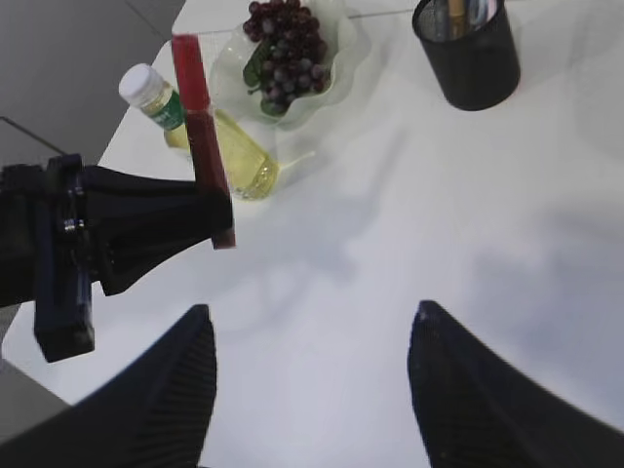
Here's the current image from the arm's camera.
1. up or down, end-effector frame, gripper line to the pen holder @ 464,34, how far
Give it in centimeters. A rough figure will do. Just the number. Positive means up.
+4
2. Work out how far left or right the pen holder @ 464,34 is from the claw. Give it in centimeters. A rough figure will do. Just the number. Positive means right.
+15
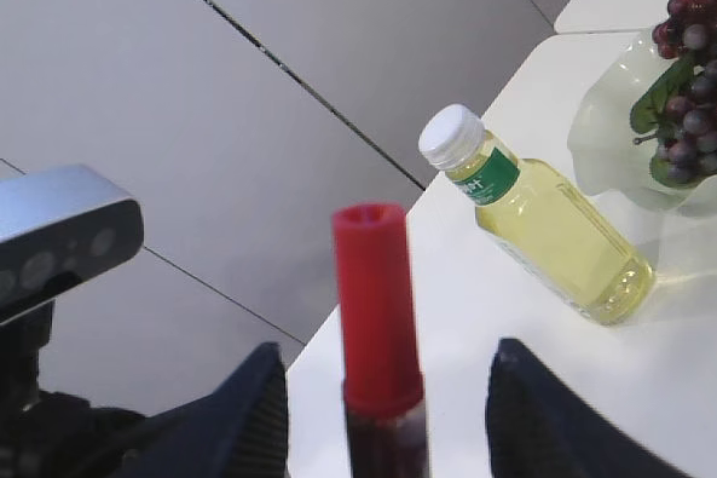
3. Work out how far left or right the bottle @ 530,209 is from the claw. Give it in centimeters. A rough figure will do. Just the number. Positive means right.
+10
